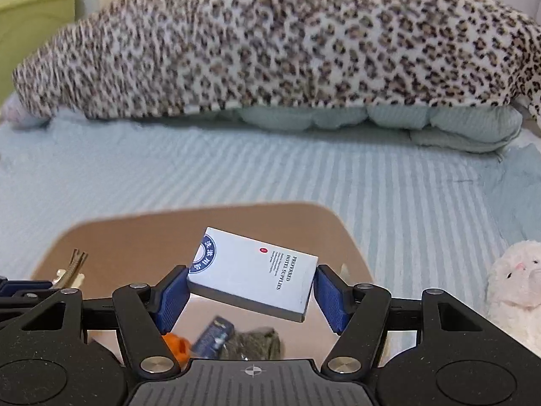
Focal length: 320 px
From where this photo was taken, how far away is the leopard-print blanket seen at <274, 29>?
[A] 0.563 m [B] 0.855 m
[A]
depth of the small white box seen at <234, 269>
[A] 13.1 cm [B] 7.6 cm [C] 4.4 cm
[A]
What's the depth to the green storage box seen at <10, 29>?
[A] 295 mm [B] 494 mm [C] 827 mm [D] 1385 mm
[C]
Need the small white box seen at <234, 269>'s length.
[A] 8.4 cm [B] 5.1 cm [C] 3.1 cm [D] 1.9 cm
[B]
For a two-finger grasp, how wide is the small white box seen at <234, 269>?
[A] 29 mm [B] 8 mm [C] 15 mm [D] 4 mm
[A]
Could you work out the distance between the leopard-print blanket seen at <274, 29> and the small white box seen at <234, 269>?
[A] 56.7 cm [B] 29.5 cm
[A]
